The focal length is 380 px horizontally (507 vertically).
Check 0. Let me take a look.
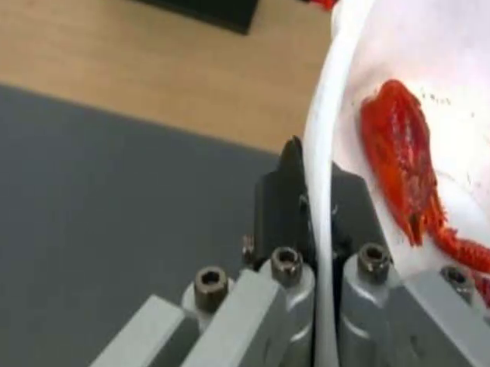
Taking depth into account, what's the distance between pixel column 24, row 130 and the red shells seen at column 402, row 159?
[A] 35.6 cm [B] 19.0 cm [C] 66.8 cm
[A] 35.6 cm

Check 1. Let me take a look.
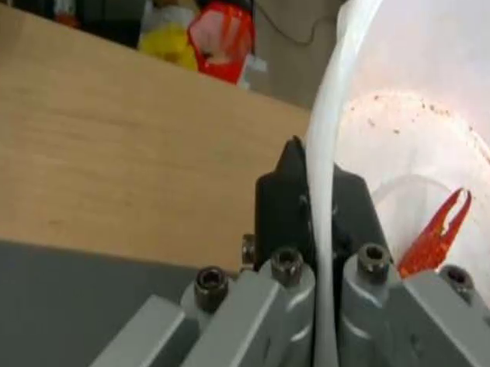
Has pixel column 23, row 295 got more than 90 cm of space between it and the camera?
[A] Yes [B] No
[B] No

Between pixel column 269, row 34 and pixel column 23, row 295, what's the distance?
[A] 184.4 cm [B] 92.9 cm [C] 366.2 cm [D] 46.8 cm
[A] 184.4 cm

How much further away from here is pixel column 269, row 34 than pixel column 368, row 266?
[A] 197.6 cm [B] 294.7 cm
[A] 197.6 cm

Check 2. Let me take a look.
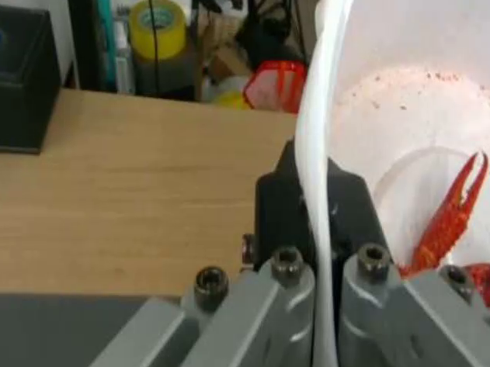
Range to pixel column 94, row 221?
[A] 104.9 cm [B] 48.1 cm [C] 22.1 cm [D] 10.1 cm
[B] 48.1 cm

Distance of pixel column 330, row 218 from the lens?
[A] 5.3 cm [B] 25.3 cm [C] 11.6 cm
[C] 11.6 cm

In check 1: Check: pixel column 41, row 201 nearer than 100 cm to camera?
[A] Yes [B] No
[A] Yes

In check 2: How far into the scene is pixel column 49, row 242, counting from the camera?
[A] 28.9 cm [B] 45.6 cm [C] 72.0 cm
[B] 45.6 cm

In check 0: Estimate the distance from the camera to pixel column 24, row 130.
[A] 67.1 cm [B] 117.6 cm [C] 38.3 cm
[C] 38.3 cm

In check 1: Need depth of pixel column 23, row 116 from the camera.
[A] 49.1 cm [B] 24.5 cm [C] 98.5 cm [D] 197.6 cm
[A] 49.1 cm

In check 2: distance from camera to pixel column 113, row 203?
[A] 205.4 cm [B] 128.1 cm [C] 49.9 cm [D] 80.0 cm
[C] 49.9 cm

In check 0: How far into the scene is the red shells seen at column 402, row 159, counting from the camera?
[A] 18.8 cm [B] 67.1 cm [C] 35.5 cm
[A] 18.8 cm

